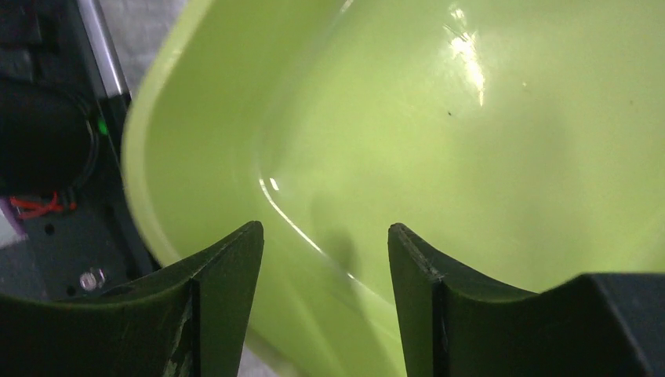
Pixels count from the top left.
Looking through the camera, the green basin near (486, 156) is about nineteen centimetres away.
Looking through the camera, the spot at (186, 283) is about eight centimetres away.
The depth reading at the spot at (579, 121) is eighteen centimetres.
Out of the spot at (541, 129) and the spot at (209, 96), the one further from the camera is the spot at (541, 129).
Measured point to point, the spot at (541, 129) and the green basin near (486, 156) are three centimetres apart.
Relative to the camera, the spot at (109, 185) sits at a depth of twenty centimetres.
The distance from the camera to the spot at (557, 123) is eighteen centimetres.
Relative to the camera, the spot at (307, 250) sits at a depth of twenty centimetres.
